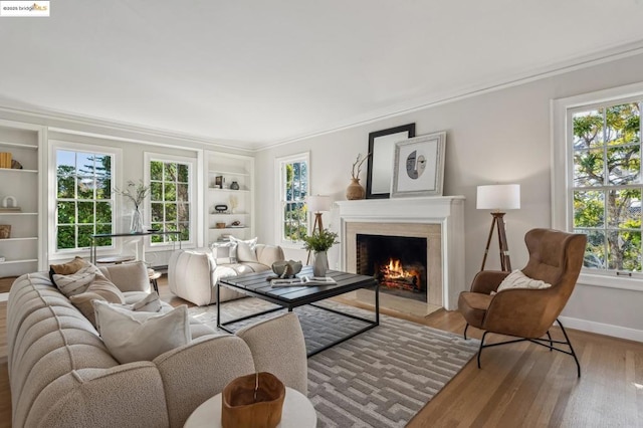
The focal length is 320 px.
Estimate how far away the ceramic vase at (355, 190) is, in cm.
468.0
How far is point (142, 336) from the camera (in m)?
1.207
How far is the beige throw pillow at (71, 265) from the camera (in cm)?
246.3
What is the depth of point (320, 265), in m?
3.188
